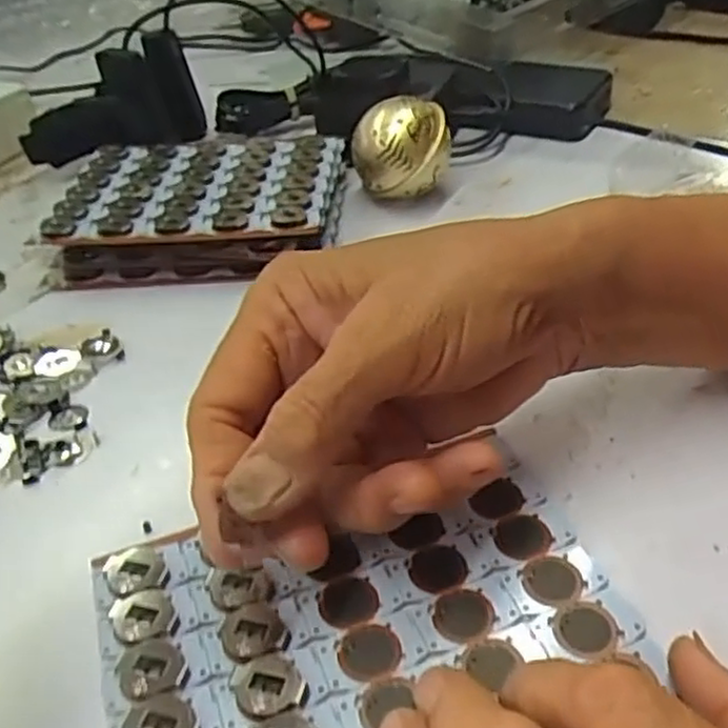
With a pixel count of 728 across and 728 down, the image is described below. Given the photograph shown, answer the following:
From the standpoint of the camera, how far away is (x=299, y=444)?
0.20 m

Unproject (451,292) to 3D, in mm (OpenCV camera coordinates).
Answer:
(24, -20, 208)

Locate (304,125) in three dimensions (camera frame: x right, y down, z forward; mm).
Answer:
(-42, -169, 535)

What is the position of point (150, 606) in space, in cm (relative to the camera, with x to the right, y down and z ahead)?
(-6.6, 7.5, 23.3)

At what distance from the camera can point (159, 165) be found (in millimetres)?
439

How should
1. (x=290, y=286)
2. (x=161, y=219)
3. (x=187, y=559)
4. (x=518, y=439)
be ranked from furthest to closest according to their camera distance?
(x=161, y=219) > (x=518, y=439) > (x=187, y=559) > (x=290, y=286)

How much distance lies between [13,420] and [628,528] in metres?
0.24

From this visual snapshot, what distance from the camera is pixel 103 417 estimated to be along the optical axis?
31.1 cm

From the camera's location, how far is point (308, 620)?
0.23 meters

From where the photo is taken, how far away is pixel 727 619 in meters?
0.22

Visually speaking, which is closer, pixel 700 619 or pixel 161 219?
pixel 700 619

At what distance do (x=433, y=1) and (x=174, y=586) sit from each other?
0.46 meters

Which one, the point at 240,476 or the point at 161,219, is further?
the point at 161,219

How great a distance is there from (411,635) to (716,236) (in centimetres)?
16.5

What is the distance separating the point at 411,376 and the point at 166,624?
0.353ft

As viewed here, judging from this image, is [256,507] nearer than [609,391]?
Yes

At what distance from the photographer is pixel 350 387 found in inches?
7.89

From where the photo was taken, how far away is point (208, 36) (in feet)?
2.26

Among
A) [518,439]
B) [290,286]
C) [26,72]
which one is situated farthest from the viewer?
[26,72]

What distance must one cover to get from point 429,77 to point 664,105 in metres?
0.18

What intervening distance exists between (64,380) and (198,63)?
44.3 centimetres

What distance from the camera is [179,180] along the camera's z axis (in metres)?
0.42

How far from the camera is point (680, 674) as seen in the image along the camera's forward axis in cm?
19.6
